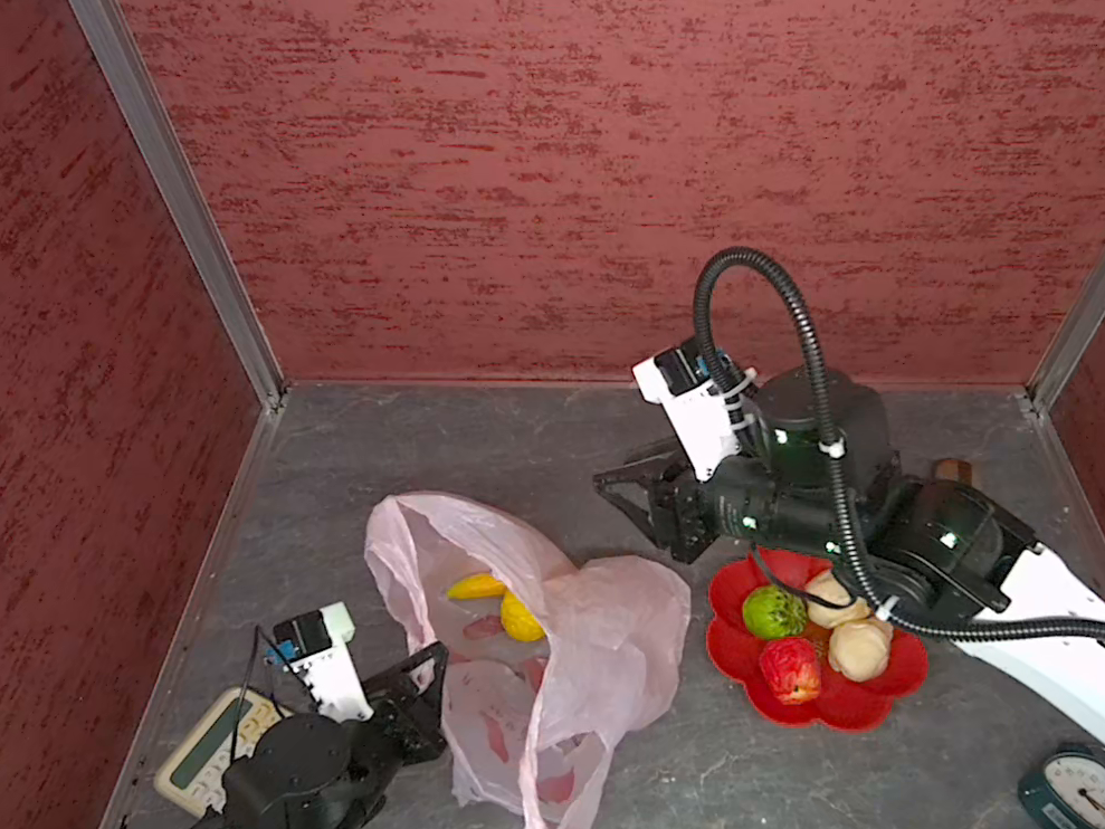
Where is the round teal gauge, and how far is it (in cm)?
(1070, 804), 80.2 cm
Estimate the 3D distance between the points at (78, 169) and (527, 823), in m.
0.790
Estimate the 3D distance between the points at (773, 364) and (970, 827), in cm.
68.4
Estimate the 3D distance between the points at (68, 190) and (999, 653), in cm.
93.9
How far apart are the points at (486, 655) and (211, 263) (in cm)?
63.3
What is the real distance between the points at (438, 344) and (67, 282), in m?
0.489
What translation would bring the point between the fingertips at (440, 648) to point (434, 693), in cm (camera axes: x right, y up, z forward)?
0.3, -2.9, -3.7
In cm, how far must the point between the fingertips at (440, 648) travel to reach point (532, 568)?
11.0
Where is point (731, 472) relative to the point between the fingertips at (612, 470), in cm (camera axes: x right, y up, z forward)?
8.2, 0.0, -8.7
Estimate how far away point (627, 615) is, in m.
0.772
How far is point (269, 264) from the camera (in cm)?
111.0
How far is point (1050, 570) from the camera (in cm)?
45.8
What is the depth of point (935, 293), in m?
1.138
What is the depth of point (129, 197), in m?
0.928
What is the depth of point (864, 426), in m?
0.449
